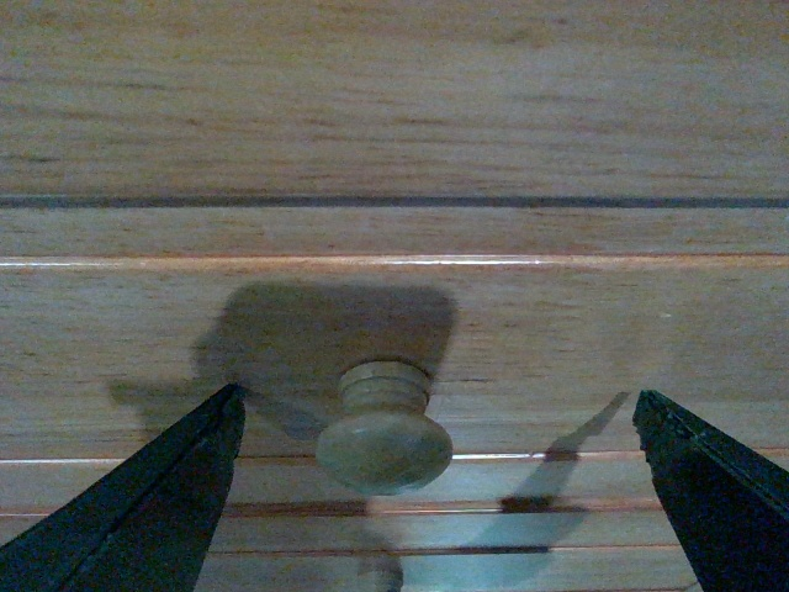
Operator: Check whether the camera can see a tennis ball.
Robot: Nope
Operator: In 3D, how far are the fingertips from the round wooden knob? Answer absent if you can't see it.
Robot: 2.3 cm
